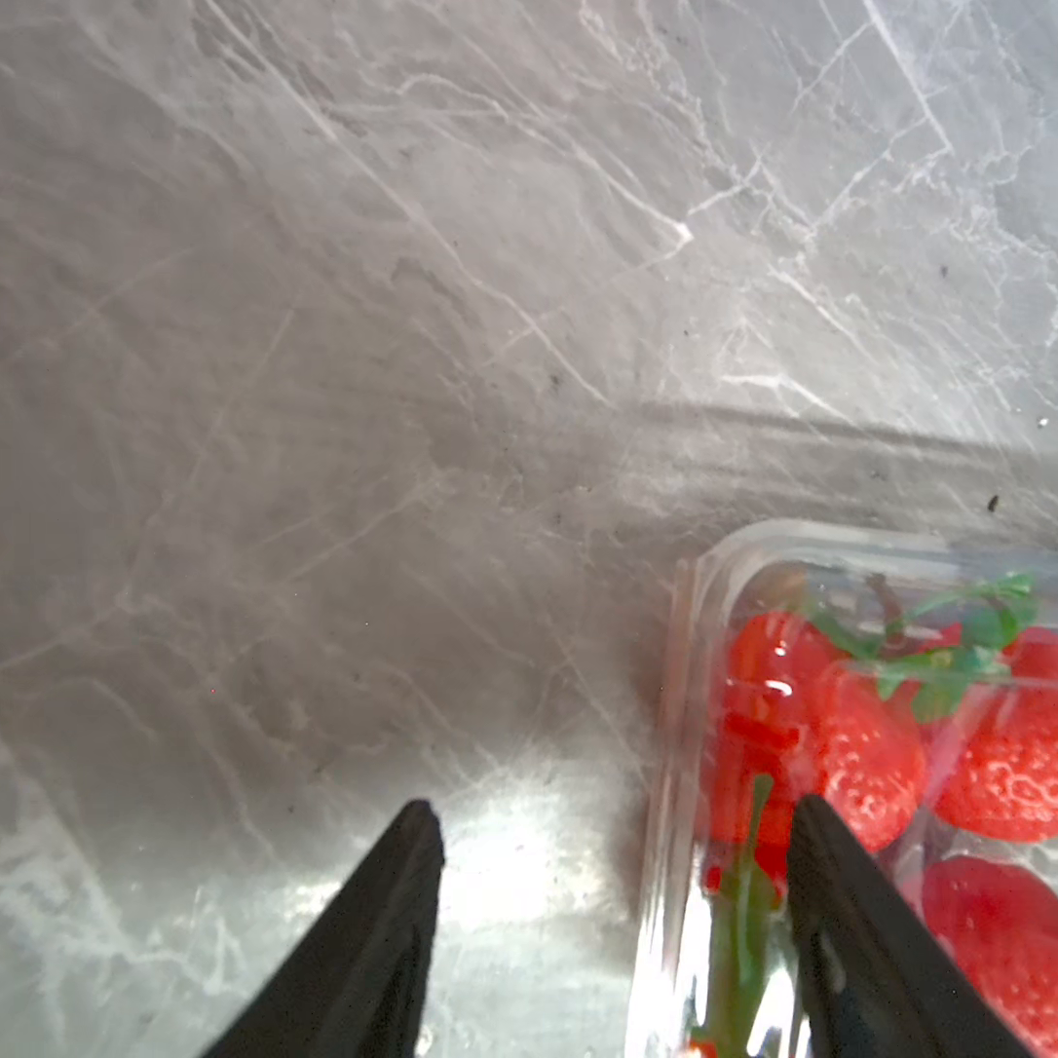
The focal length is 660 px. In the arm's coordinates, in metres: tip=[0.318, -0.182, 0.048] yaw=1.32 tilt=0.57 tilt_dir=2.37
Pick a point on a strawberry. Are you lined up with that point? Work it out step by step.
Strawberry: pixel (1038, 743)
Spot straight below the gripper: (569, 743)
Error right in the image ≈ 0.088 m
Error up in the image ≈ -0.001 m
Image right, in the arm's axes = (cos(yaw), sin(yaw)) = (cos(1.32), sin(1.32)) = (0.248, 0.969)
Image up, in the arm's axes = (-sin(yaw), cos(yaw)) = (-0.969, 0.248)
Move = error right * image right + error up * image up = 0.088 * (0.248, 0.969) + (-0.001) * (-0.969, 0.248) = (0.023, 0.085) m
Goal = tip + move = (0.318, -0.182) + (0.023, 0.085) = (0.341, -0.097) m
Distance to move = sqrt(0.023^2 + 0.085^2) = 0.088 m
Lined up (within 0.02 m)? 0.088 >= 0.02, so no
